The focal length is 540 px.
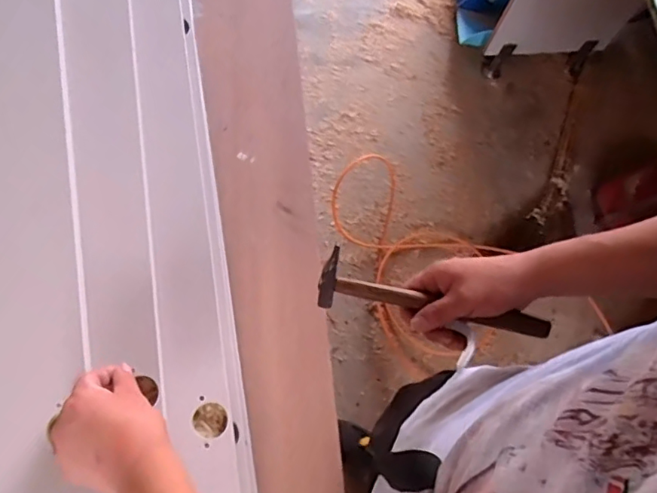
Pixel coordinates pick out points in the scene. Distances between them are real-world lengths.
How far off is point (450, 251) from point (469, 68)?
25.84 inches

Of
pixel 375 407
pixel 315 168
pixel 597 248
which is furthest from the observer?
pixel 315 168

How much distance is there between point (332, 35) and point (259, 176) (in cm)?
121.8

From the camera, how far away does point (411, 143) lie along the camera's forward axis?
1.710 m

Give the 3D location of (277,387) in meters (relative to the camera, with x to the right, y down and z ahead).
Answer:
(-0.064, 0.176, 0.677)

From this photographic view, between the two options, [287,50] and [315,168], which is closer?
[287,50]

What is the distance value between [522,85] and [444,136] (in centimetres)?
34.9

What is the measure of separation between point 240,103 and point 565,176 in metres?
1.281

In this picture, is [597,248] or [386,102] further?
[386,102]

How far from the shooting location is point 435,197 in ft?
5.467

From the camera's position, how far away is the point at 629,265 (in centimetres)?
49.4

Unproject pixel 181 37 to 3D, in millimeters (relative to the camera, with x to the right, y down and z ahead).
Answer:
(-198, -283, 732)

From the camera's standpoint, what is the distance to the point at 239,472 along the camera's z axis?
573 mm

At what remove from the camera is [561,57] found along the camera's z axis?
1806 millimetres

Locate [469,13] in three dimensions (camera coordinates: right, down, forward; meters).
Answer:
(0.498, -0.826, 1.919)

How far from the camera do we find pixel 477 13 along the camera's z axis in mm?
1936

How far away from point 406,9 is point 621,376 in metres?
1.849

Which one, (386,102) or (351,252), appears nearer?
(351,252)

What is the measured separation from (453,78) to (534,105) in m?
0.287

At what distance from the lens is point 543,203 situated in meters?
1.691

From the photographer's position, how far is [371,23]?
186.7 cm

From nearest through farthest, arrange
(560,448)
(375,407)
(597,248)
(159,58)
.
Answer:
(560,448) < (597,248) < (159,58) < (375,407)

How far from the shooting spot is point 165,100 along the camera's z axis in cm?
68.6
